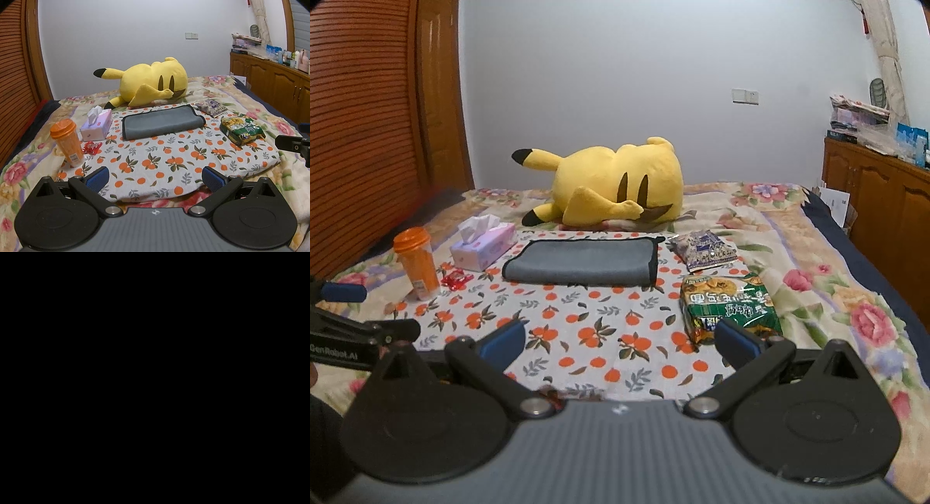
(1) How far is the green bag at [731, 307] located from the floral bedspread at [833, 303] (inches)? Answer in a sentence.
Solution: I'd say 10.7 in.
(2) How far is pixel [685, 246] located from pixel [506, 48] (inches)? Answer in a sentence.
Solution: I'd say 78.5 in.
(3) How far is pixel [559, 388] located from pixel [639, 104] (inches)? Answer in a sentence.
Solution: I'd say 69.0 in.
